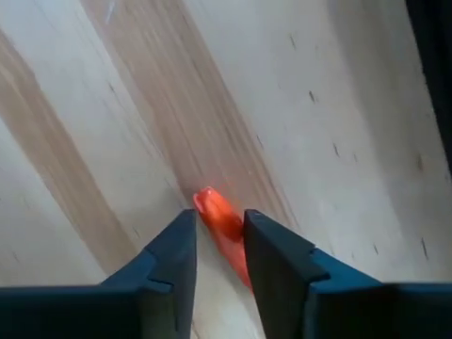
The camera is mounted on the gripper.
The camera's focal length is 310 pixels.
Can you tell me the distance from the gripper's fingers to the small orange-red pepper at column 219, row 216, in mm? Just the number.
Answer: 5
